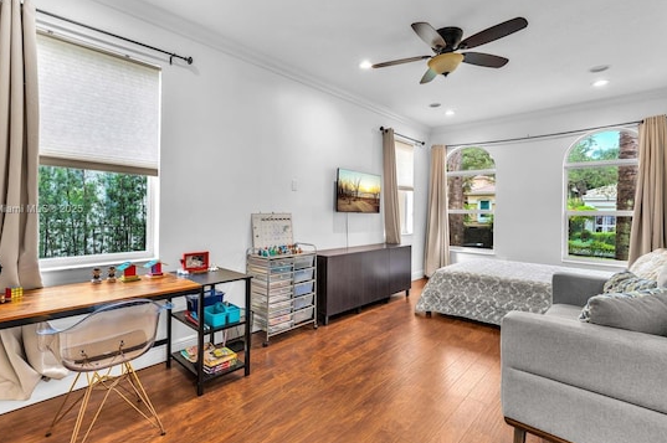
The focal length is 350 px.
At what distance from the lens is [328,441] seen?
1.90m

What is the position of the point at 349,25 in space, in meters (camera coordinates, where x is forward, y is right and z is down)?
(2.83, 0.13, -1.63)

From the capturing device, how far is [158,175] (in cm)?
269

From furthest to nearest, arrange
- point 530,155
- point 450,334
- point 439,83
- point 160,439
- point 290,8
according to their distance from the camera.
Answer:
point 530,155 → point 439,83 → point 450,334 → point 290,8 → point 160,439

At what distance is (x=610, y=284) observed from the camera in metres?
2.47

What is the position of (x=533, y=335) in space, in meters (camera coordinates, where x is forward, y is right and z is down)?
(1.68, 0.94, 0.53)

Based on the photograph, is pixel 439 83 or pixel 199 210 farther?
pixel 439 83

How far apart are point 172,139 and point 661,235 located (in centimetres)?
543

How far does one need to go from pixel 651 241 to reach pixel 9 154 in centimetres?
617

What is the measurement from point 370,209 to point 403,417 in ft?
9.93

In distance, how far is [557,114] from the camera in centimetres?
512

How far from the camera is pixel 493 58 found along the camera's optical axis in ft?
9.22

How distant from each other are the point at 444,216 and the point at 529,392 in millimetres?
4484

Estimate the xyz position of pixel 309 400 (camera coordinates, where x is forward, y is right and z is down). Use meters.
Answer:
(2.28, -0.16, 1.15)

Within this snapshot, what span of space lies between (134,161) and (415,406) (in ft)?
8.56

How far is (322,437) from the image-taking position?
1.93 metres

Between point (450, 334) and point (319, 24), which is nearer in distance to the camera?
point (319, 24)

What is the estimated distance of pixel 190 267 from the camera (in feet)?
8.93

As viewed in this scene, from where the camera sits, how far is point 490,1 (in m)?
2.49

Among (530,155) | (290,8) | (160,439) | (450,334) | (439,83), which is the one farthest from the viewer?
(530,155)

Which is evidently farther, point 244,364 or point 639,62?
point 639,62

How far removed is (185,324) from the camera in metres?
2.63

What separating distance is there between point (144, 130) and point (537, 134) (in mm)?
5287
